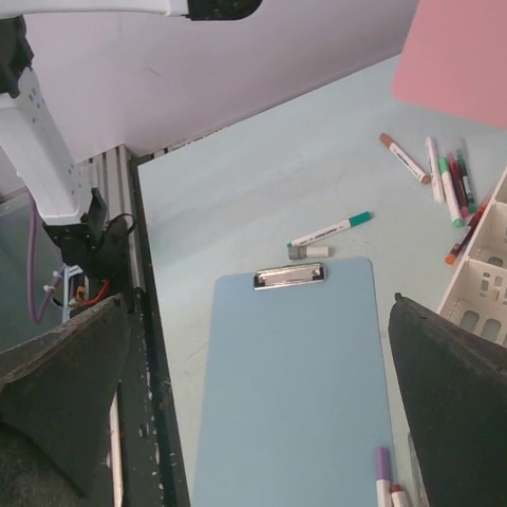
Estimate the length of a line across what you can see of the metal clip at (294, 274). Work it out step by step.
Physical size ≈ 9.8 cm
Edges: (254, 280), (325, 271)
Size in pixels = √((325 − 254)² + (280 − 271)²) = 72 px
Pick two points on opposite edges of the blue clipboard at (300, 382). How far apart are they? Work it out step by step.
Physical size ≈ 21.6 cm
Edges: (205, 382), (385, 382)
Size in pixels = 385 − 205 = 180 px
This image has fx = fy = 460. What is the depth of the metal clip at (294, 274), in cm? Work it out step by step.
Distance from the camera = focal length × physical size ÷ size in pixels = 460 × 9.8 ÷ 72 = 62.6 cm
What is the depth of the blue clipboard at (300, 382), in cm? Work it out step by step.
Distance from the camera = focal length × physical size ÷ size in pixels = 460 × 21.6 ÷ 180 = 55.2 cm
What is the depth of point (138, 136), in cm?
91.9
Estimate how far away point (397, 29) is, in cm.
88.6
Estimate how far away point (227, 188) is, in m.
0.76
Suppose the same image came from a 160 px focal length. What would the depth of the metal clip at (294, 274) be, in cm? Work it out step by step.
Distance from the camera = focal length × physical size ÷ size in pixels = 160 × 9.8 ÷ 72 = 21.8 cm
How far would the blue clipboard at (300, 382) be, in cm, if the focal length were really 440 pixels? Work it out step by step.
Distance from the camera = focal length × physical size ÷ size in pixels = 440 × 21.6 ÷ 180 = 52.8 cm
